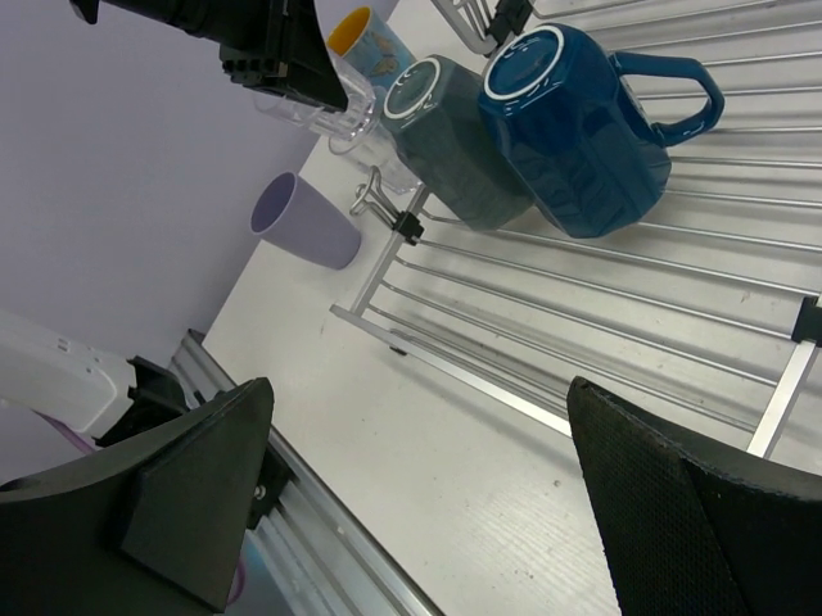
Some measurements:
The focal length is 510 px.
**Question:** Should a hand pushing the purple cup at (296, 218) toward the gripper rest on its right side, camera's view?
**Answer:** no

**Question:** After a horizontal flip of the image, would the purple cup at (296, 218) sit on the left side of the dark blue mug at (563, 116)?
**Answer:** no

